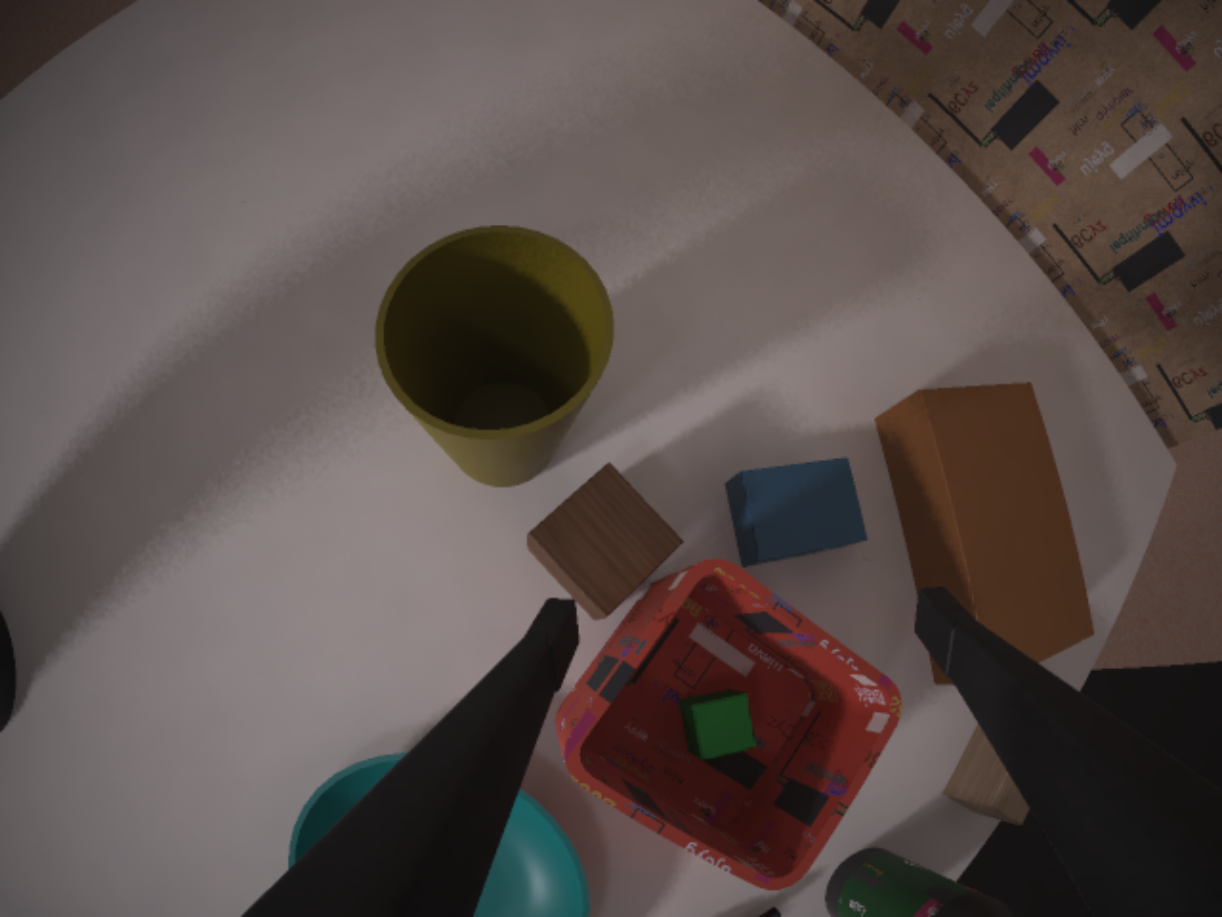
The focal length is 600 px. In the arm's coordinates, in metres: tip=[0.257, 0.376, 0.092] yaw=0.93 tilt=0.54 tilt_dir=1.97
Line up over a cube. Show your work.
Cube: pixel (602, 543)
Where the gripper would land: (646, 627)
Error right in the picture: about -0.027 m
Error up in the picture: about 0.034 m
Picture right, in the arm's axes = (cos(yaw), sin(yaw)) = (cos(0.93), sin(0.93)) = (0.598, 0.802)
Picture up, in the arm's axes = (-sin(yaw), cos(yaw)) = (-0.802, 0.598)
Move = error right * picture right + error up * picture up = -0.027 * (0.598, 0.802) + 0.034 * (-0.802, 0.598) = (-0.043, -0.001) m
New position = tip + move = (0.257, 0.376) + (-0.043, -0.001) = (0.214, 0.375) m
Length of the move = sqrt((-0.043)^2 + (-0.001)^2) = 0.043 m
Lined up already (within 0.02 m)? 0.043 >= 0.02, so no
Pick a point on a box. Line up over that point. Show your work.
Box: pixel (988, 512)
Where the gripper would land: (646, 627)
Error right in the picture: about 0.176 m
Error up in the picture: about 0.050 m
Picture right, in the arm's axes = (cos(yaw), sin(yaw)) = (cos(0.93), sin(0.93)) = (0.598, 0.802)
Picture up, in the arm's axes = (-sin(yaw), cos(yaw)) = (-0.802, 0.598)
Move = error right * picture right + error up * picture up = 0.176 * (0.598, 0.802) + 0.050 * (-0.802, 0.598) = (0.065, 0.171) m
New position = tip + move = (0.257, 0.376) + (0.065, 0.171) = (0.322, 0.547) m
Length of the move = sqrt(0.065^2 + 0.171^2) = 0.183 m
Lined up already (within 0.02 m)? 0.183 >= 0.02, so no
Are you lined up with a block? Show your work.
Block: pixel (795, 511)
Where the gripper would land: (646, 627)
Error right in the picture: about 0.070 m
Error up in the picture: about 0.055 m
Picture right, in the arm's axes = (cos(yaw), sin(yaw)) = (cos(0.93), sin(0.93)) = (0.598, 0.802)
Picture up, in the arm's axes = (-sin(yaw), cos(yaw)) = (-0.802, 0.598)
Move = error right * picture right + error up * picture up = 0.070 * (0.598, 0.802) + 0.055 * (-0.802, 0.598) = (-0.002, 0.089) m
New position = tip + move = (0.257, 0.376) + (-0.002, 0.089) = (0.255, 0.465) m
Length of the move = sqrt((-0.002)^2 + 0.089^2) = 0.089 m
Lined up (within 0.02 m)? 0.089 >= 0.02, so no
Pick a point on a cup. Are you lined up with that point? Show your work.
Cup: pixel (495, 346)
Where the gripper would land: (646, 627)
Error right in the picture: about -0.077 m
Error up in the picture: about 0.122 m
Picture right, in the arm's axes = (cos(yaw), sin(yaw)) = (cos(0.93), sin(0.93)) = (0.598, 0.802)
Picture up, in the arm's axes = (-sin(yaw), cos(yaw)) = (-0.802, 0.598)
Move = error right * picture right + error up * picture up = -0.077 * (0.598, 0.802) + 0.122 * (-0.802, 0.598) = (-0.144, 0.011) m
New position = tip + move = (0.257, 0.376) + (-0.144, 0.011) = (0.113, 0.387) m
Length of the move = sqrt((-0.144)^2 + 0.011^2) = 0.144 m
Lined up (within 0.02 m)? 0.144 >= 0.02, so no
